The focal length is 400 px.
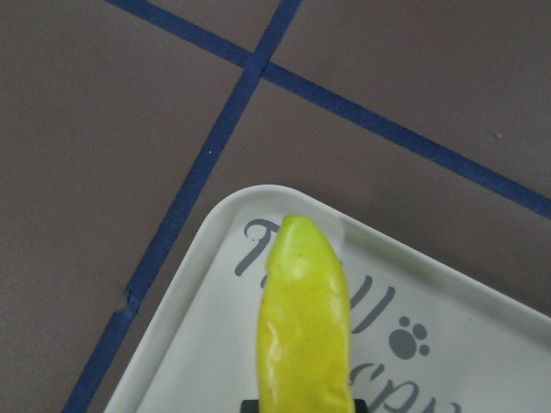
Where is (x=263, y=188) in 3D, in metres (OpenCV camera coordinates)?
(-0.006, -0.010, 0.187)

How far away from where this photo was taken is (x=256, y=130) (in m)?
0.203

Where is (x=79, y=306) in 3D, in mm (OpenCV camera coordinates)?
(-93, 47, 190)

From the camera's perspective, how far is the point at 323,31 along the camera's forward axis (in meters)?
0.210

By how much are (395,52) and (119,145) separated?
0.150 meters

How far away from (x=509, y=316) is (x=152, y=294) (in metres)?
0.170

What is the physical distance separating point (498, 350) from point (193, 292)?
0.487 feet

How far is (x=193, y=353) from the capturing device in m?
0.187

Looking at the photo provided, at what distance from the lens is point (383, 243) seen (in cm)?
18.9

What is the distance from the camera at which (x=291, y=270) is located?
0.146 m

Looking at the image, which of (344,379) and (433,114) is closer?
(344,379)

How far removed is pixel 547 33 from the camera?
213mm

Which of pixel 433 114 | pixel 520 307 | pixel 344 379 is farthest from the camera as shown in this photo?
pixel 433 114

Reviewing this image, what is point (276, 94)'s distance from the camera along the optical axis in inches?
8.08

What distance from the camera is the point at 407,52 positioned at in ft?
0.688

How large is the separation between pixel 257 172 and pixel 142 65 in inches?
3.20

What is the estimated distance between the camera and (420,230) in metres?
0.199

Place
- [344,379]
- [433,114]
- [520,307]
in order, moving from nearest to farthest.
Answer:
[344,379], [520,307], [433,114]

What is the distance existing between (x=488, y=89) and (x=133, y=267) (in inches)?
7.95

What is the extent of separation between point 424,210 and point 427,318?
0.053m

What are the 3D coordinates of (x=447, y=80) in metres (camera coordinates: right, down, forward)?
(0.089, -0.067, 0.208)

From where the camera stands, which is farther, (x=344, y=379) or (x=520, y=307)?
(x=520, y=307)
